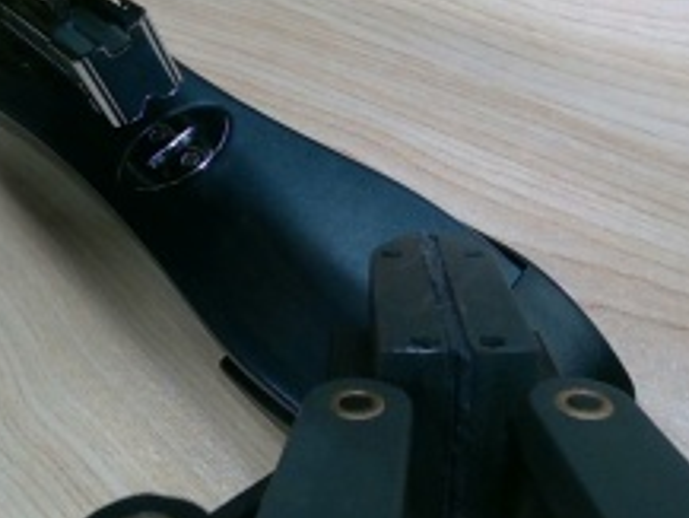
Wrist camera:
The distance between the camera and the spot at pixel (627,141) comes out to 6 inches.
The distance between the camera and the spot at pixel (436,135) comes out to 6 inches.
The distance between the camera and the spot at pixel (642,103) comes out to 6 inches.
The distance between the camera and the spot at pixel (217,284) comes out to 5 inches.
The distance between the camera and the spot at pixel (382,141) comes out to 7 inches.
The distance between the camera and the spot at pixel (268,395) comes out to 4 inches.
